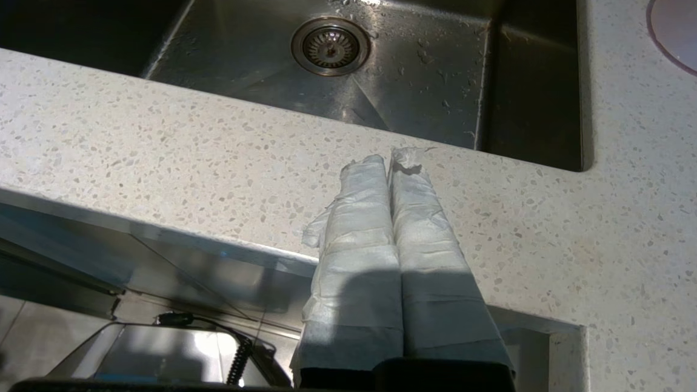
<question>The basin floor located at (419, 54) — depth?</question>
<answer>That's 59.2 cm.</answer>
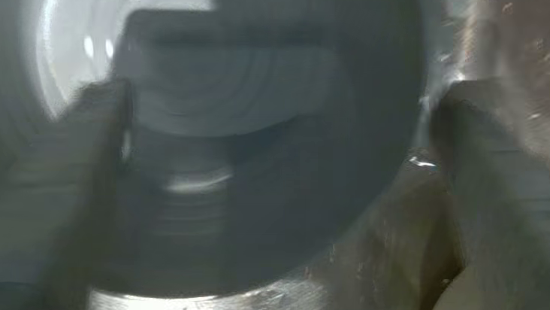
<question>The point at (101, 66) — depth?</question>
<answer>That's 15.4 cm.</answer>
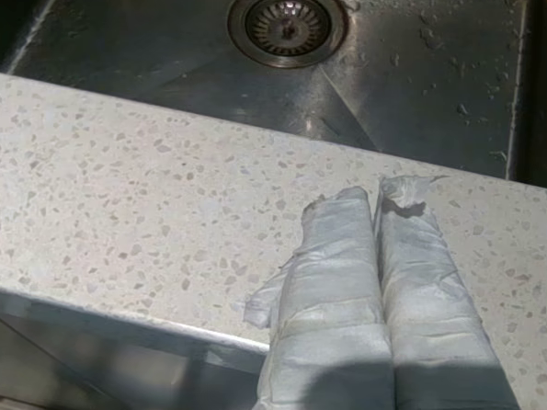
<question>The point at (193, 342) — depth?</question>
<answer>That's 22.3 cm.</answer>
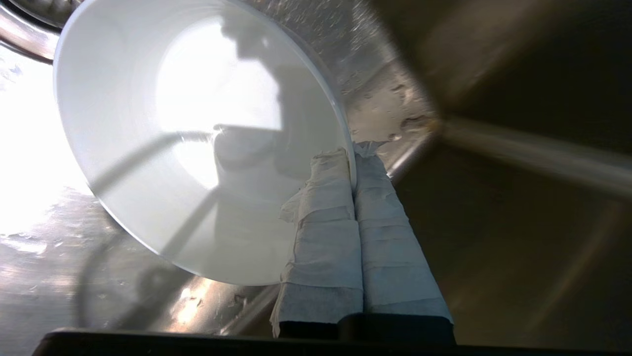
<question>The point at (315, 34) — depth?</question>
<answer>That's 21.8 cm.</answer>
